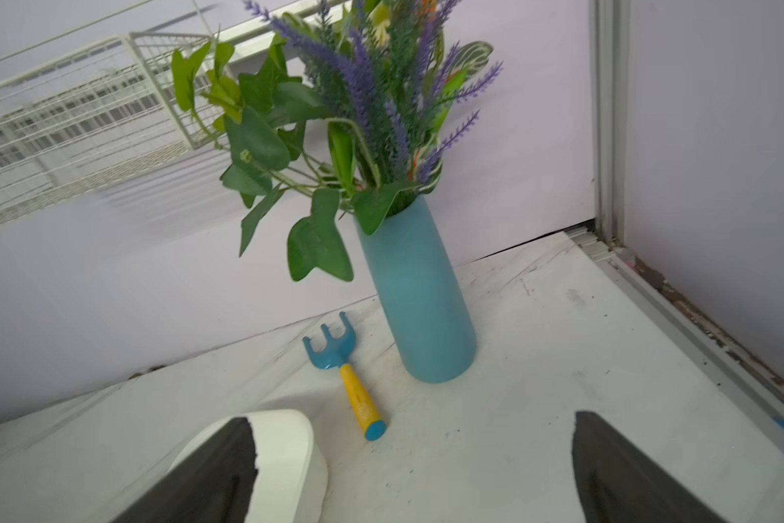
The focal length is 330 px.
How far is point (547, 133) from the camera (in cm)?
47.1
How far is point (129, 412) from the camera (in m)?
0.526
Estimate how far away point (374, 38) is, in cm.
24.8
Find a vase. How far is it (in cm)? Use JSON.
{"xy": [407, 257], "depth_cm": 31.3}
